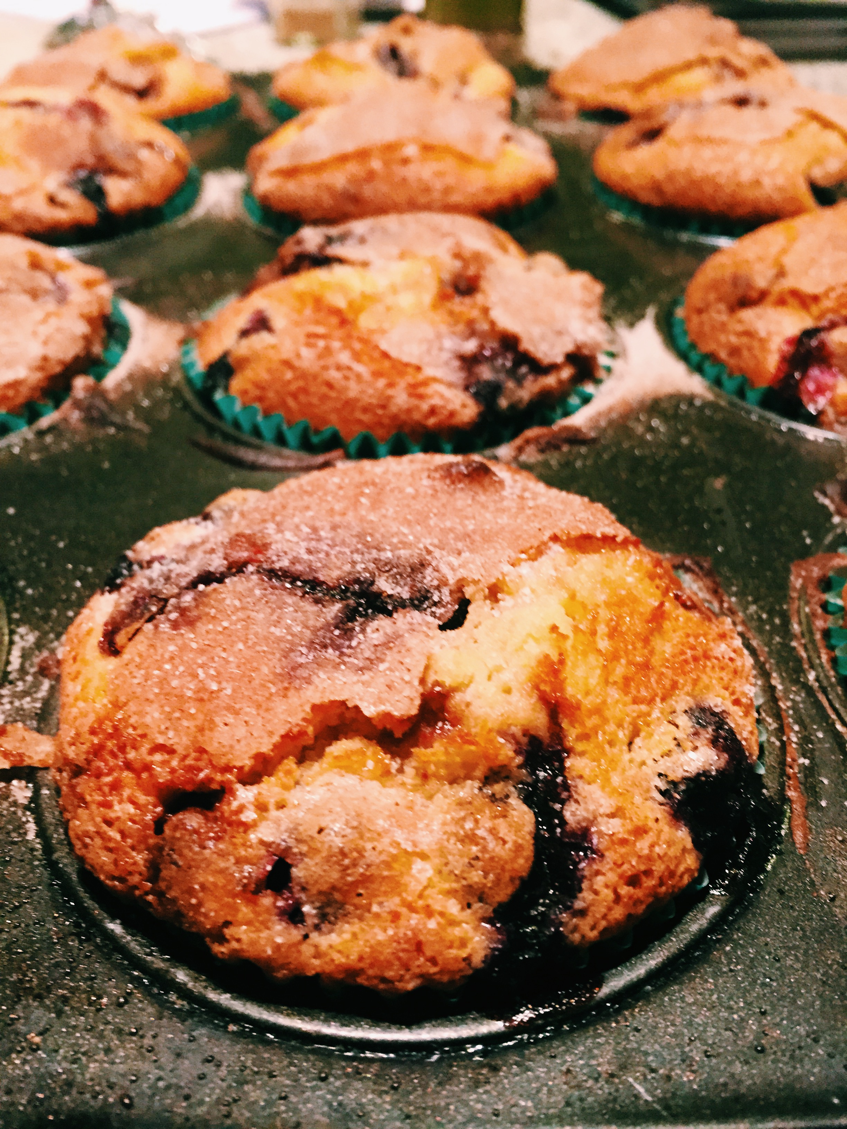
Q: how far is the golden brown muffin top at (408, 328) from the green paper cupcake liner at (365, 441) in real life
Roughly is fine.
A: 20 millimetres.
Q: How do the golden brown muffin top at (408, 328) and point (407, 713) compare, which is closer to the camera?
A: Point (407, 713).
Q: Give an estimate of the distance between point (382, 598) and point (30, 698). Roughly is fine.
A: 52 millimetres.
